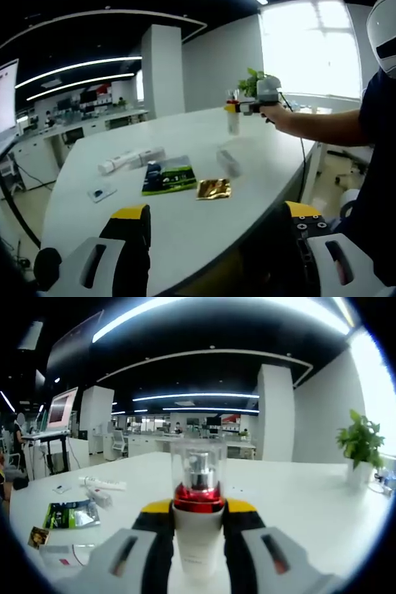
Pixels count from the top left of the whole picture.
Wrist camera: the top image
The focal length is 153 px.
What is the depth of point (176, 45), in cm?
274.8
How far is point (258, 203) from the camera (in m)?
0.230
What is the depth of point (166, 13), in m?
2.138
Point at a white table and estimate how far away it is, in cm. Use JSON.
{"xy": [192, 235], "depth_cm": 17.7}
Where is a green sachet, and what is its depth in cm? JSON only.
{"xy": [168, 175], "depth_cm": 33.4}
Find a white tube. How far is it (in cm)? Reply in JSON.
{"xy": [120, 161], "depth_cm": 38.0}
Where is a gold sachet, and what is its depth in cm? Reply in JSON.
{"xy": [214, 189], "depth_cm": 27.8}
